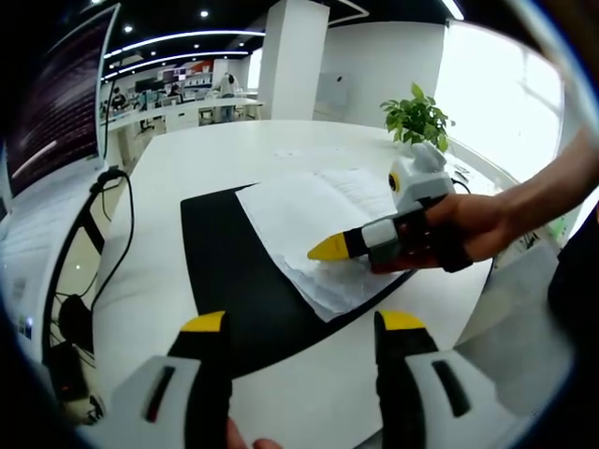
(1) What's the depth to the folder at (226, 271) (inches)? Tell me briefly.
Solution: 9.1 inches, roughly.
(2) What is the Euclidean distance between the folder at (226, 271) and point (166, 101) (inches)? Answer in a sentence.
Solution: It's about 151.7 inches.
(3) Which of the two, point (454, 137) or point (253, 147), is further from the camera? Answer in a sentence.
Solution: The more distant is point (454, 137).
(4) Looking at this photo, what's the depth of point (255, 235) (inches)? Tell me briefly.
Solution: About 11.3 inches.
(5) Distance to point (231, 116) exceeds distance to point (243, 380) by how much (inches)? Tell me briefly.
Solution: Something like 146.8 inches.
